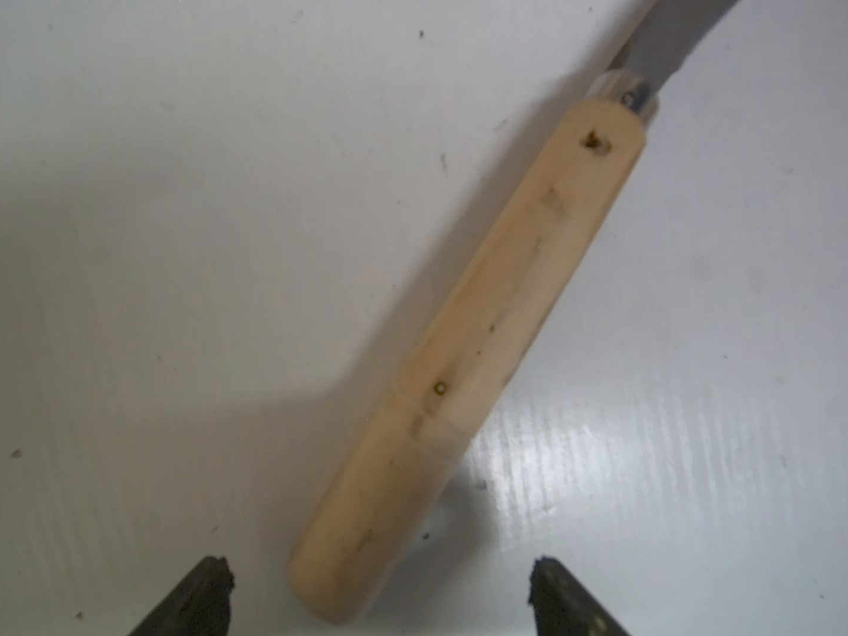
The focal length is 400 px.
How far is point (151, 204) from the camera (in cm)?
10.0
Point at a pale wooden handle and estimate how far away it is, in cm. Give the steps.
Location: (372, 511)
Edge pixels: (312, 610), (619, 105)
Apparent size = √((619 - 312)² + (610 - 105)²) = 591 px
Physical size ≈ 12.9 cm
Distance = focal length · physical size / apparent size = 400 · 12.9 / 591 = 8.7 cm
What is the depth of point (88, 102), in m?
0.097
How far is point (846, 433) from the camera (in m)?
0.113
